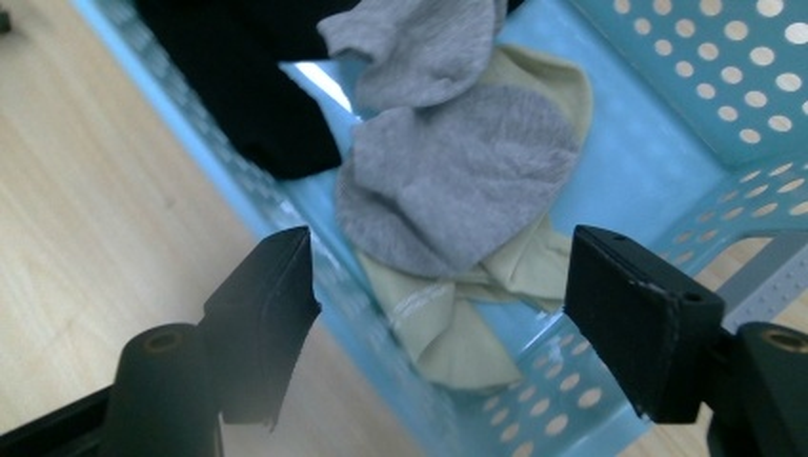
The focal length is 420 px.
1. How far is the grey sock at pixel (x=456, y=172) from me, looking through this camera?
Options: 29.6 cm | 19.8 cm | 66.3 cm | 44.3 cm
19.8 cm
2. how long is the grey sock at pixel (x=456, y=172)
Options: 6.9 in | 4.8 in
4.8 in
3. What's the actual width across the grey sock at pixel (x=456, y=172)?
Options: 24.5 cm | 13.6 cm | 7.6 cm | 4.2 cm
7.6 cm
